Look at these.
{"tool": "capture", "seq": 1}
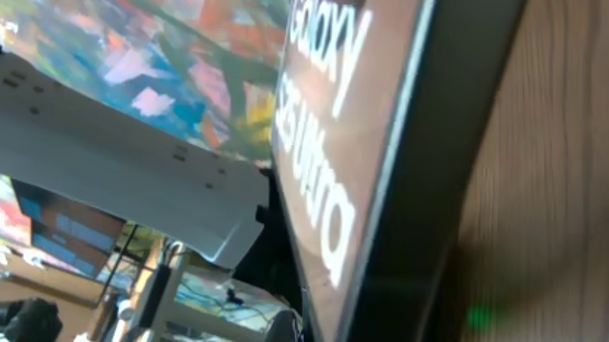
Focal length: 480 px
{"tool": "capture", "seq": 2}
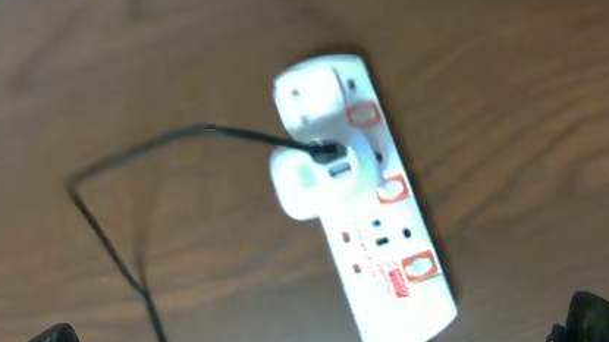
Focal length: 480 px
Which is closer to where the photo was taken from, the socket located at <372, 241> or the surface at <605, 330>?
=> The surface at <605, 330> is nearer.
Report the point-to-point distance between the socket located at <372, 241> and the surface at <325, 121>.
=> The distance is about 8.8 centimeters.
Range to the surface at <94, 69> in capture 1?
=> I'd estimate 124.8 centimeters.
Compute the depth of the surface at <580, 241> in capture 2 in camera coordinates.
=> Roughly 31.1 centimeters from the viewpoint.
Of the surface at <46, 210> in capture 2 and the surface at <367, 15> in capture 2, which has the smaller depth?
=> The surface at <367, 15> in capture 2 is nearer the lens.
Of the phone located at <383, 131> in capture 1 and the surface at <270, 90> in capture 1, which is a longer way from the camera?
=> The farther one is the surface at <270, 90> in capture 1.
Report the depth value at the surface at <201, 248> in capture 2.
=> 38.1 centimeters, roughly.
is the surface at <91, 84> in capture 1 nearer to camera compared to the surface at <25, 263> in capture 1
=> Yes.
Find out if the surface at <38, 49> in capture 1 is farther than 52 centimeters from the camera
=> Yes.
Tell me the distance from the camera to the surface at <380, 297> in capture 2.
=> 31.7 centimeters from the camera.
